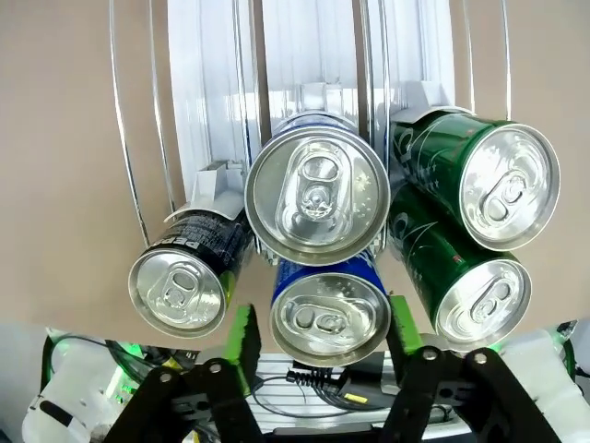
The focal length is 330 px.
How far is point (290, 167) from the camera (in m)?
0.112
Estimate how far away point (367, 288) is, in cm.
12.8
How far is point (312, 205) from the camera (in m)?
0.115
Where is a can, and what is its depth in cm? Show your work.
Position in the image: (330, 311)
Edge pixels: (270, 317), (389, 304)
Size in the image = sqrt((389 - 270)**2 + (317 - 304)**2) = 120 px
Real size ~ 5.0 cm
Distance = focal length * real size / size in the image = 330 * 5.0 / 120 = 13.8 cm
